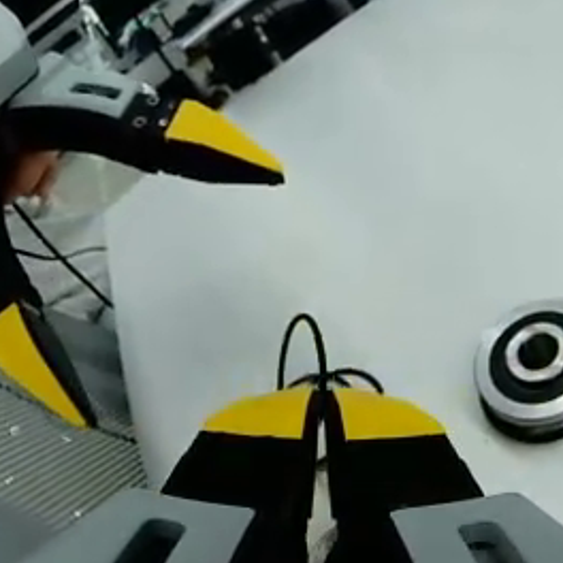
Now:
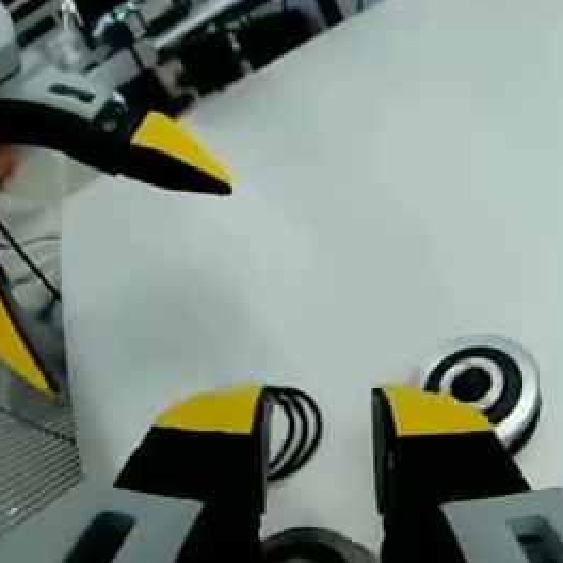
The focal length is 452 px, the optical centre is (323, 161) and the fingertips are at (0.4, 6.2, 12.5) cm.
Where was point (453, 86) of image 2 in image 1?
[486, 55]
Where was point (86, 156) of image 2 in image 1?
[122, 156]
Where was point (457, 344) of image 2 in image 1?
[522, 310]
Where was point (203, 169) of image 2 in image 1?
[249, 159]
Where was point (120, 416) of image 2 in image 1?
[177, 418]
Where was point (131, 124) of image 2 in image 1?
[163, 117]
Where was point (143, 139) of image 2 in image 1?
[179, 132]
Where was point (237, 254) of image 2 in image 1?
[290, 243]
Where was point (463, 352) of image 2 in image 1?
[529, 318]
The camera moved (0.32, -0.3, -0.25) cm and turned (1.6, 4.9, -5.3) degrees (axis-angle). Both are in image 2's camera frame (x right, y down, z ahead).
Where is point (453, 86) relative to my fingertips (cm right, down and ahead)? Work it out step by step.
In image 1: (486, 55)
Lens distortion: too large to triangulate
Estimated depth ≈ 34.3 cm
Right of the camera ≈ 10.3 cm
Down from the camera ≈ -5.9 cm
From the fingertips = (right, down, depth) − fingertips = (10.3, -5.9, 34.3) − (0.4, 6.2, 12.5) = (9.9, -12.1, 21.8) cm
Would closing now pinch that exact spot? no
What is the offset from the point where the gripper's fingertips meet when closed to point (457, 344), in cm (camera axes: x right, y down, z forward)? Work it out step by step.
In image 1: (522, 310)
Lens distortion: too large to triangulate
Estimated depth ≈ 13.6 cm
Right of the camera ≈ 4.4 cm
Down from the camera ≈ 6.1 cm
From the fingertips = (right, down, depth) − fingertips = (4.4, 6.1, 13.6) − (0.4, 6.2, 12.5) = (4.0, -0.1, 1.1) cm
Would closing now pinch that exact spot? maybe
